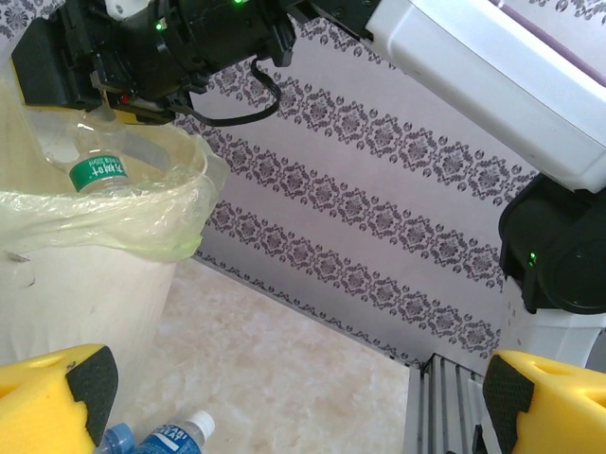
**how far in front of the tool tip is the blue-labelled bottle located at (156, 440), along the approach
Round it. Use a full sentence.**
Along the gripper's pointing direction, the blue-labelled bottle located at (156, 440) lies ahead of the fingertips by 15cm.

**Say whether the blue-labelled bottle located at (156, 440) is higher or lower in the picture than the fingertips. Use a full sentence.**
The blue-labelled bottle located at (156, 440) is lower in the picture.

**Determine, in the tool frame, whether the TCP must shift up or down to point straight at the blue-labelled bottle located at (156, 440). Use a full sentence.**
In the gripper's own frame, pointing straight at the blue-labelled bottle located at (156, 440) requires the gripper to move down.

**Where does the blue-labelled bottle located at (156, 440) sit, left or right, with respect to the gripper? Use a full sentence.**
The lateral correction needed for the blue-labelled bottle located at (156, 440) is to the left.

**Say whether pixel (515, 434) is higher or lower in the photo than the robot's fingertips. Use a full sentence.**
In the photo, pixel (515, 434) appears lower than the robot's fingertips.

